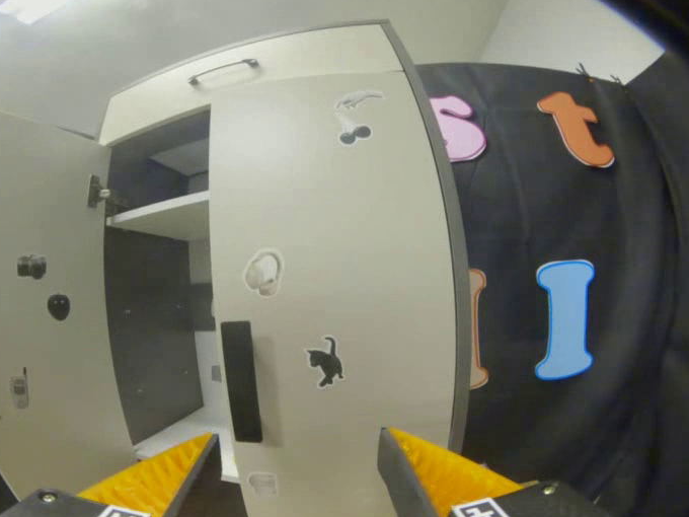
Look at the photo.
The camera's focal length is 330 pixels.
Measured from the camera, pixel 444,100 is 814 mm away.
From the lens, pixel 69,445 is about 255 mm away.
Seen from the camera, pixel 72,262 lies at a depth of 357 mm.
